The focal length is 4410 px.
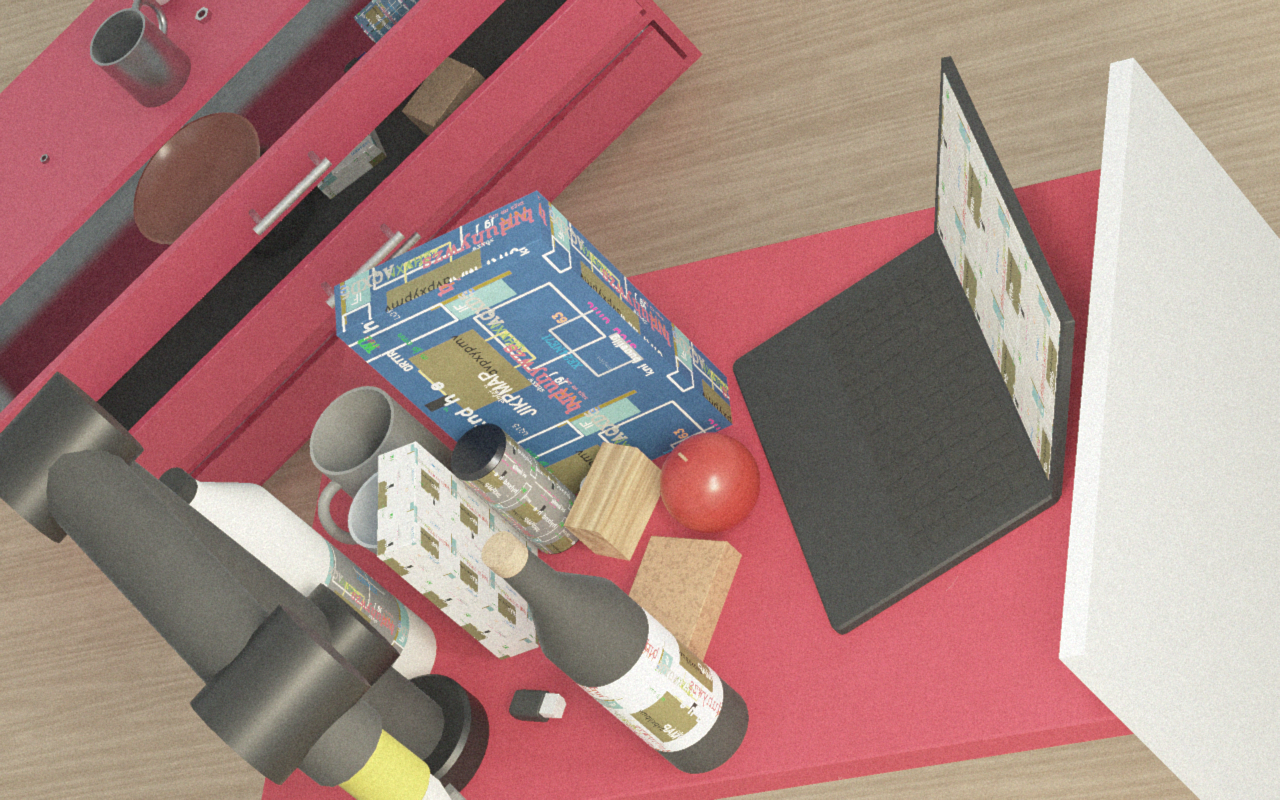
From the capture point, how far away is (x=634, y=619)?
10.886ft

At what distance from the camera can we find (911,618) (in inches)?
133.94

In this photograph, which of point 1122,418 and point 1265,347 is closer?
point 1122,418

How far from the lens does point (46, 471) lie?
10.432 feet

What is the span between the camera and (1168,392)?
3.362m

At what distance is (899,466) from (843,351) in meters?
0.136

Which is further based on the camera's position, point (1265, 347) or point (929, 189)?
point (929, 189)

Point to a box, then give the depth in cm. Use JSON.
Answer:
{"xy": [447, 548], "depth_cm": 351.3}

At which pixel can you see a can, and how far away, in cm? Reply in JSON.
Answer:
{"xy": [515, 486], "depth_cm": 356.2}

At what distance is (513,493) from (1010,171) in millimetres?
1408

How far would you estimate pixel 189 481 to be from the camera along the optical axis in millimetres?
3456

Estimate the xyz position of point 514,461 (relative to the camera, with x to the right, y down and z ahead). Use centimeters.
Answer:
(-10.1, 5.0, 355.4)

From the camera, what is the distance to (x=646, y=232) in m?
5.094

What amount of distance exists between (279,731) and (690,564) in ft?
1.908

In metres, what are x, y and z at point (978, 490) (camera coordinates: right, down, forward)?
(0.262, 0.070, 3.414)

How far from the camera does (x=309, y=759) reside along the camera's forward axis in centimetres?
306.0

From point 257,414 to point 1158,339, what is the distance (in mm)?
1979

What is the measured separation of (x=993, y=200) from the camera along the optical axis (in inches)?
132.74
